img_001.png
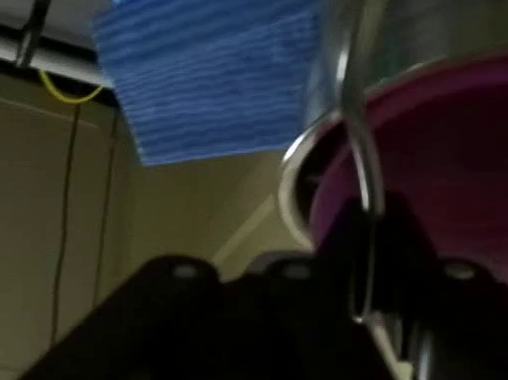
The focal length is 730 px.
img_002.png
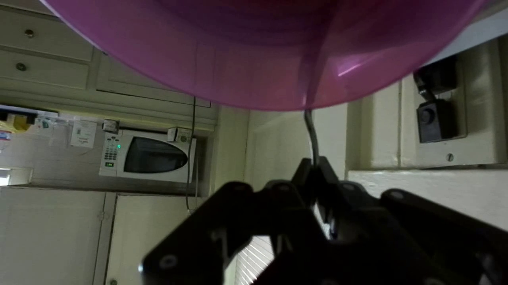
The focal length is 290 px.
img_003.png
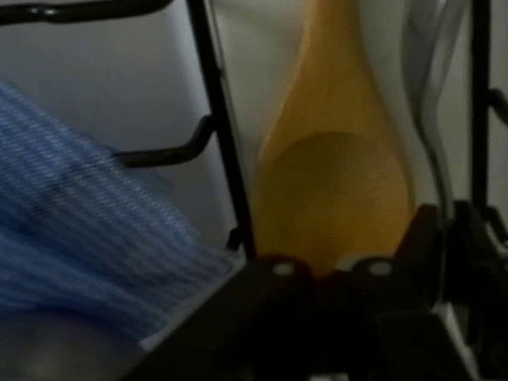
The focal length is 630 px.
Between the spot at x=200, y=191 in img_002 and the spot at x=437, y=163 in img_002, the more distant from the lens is the spot at x=200, y=191 in img_002.
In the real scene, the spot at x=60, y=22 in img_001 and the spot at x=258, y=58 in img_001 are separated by 11.1 cm, point to point.
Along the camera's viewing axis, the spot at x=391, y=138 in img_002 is 31.4 cm out.
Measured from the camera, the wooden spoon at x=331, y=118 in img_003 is 24.4 cm away.
